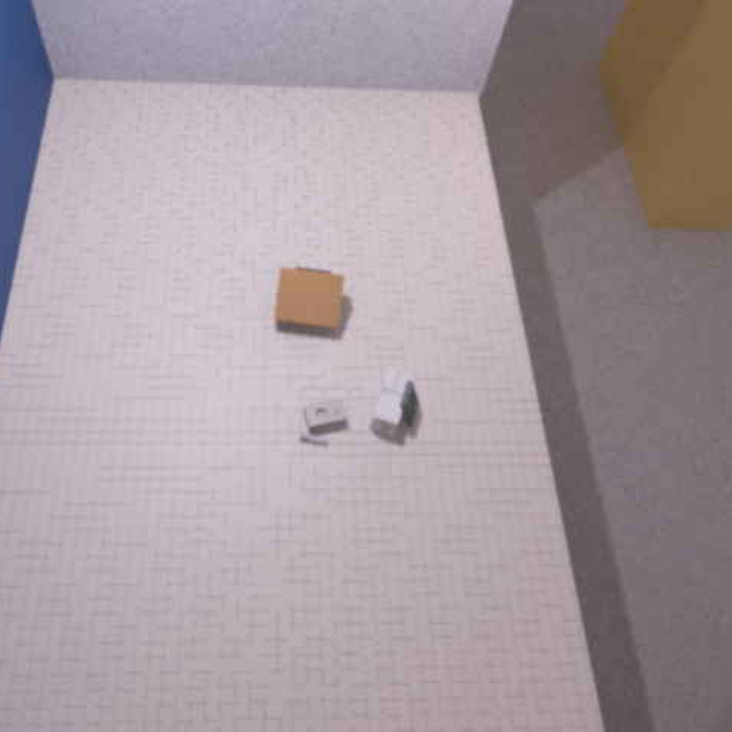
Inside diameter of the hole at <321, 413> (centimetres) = 2.0
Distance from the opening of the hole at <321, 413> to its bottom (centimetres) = 0.8
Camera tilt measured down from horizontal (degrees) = 60
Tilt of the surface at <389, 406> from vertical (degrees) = 90
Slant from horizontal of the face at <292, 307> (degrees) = 35
